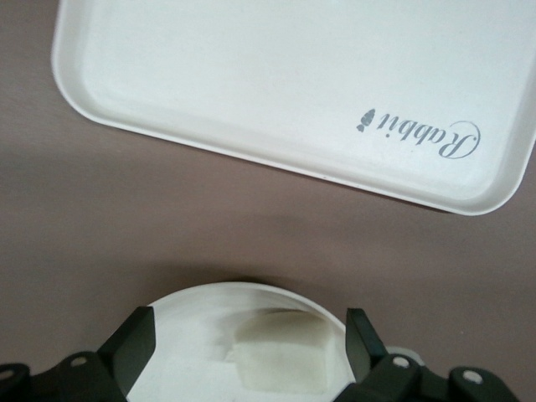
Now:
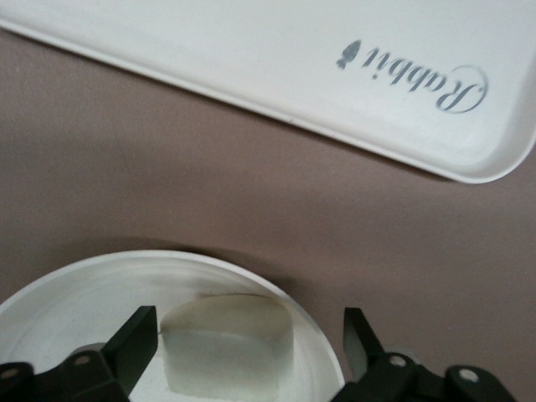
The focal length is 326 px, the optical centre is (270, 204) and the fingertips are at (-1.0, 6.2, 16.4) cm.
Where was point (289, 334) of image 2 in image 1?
[330, 341]
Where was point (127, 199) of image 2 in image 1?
[199, 242]
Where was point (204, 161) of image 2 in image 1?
[257, 210]
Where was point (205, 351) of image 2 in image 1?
[270, 357]
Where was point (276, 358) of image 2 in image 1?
[323, 360]
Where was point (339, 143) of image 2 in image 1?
[362, 190]
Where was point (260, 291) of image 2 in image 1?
[305, 308]
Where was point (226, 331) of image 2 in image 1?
[284, 341]
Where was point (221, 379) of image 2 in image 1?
[283, 378]
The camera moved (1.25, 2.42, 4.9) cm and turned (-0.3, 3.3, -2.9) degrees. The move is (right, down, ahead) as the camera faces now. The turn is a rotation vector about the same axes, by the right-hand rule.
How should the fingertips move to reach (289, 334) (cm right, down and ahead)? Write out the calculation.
Match in image 1: (330, 341)
Lens distortion: small
With the camera's turn undone = (330, 341) rotated by (0.3, -3.3, 2.9) degrees = (304, 340)
Shift in x = 304 - 289 = 15 px
Pixels from centre = 304 - 270 = 34 px
Depth = (focal length * move right - pixels from centre * move ahead) / shift = (326 * 1.25 - 34 * 4.9) / 15 = (407.5 - 166.6) / 15 = 240.9 / 15 = 16.1 cm
Right of the camera = (x - centre x) * depth / focal length = (289 - 270) * 16.1 / 326 = 0.9 cm
Down from the camera = (y - centre y) * depth / focal length = (334 - 204) * 16.1 / 326 = 6.4 cm
From the fingertips = (right, down, depth) - fingertips = (0.9, 6.4, 16.1) - (-1.0, 6.2, 16.4) = (1.9, 0.2, -0.3) cm
Between the fingers? yes
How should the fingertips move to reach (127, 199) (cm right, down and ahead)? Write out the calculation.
Match in image 1: (199, 242)
Lens distortion: small
With the camera's turn undone = (199, 242) rotated by (0.3, -3.3, 2.9) degrees = (177, 237)
Shift in x = 177 - 127 = 50 px
Pixels from centre = 177 - 270 = -93 px
Depth = (focal length * move right - pixels from centre * move ahead) / shift = (326 * 1.25 - (-93) * 4.9) / 50 = (407.5 - (-455.7)) / 50 = 863.2 / 50 = 17.3 cm
Right of the camera = (x - centre x) * depth / focal length = (127 - 270) * 17.3 / 326 = -7.6 cm
Down from the camera = (y - centre y) * depth / focal length = (199 - 204) * 17.3 / 326 = -0.3 cm
From the fingertips = (right, down, depth) - fingertips = (-7.6, -0.3, 17.3) - (-1.0, 6.2, 16.4) = (-6.6, -6.5, 0.9) cm
Between the fingers? no
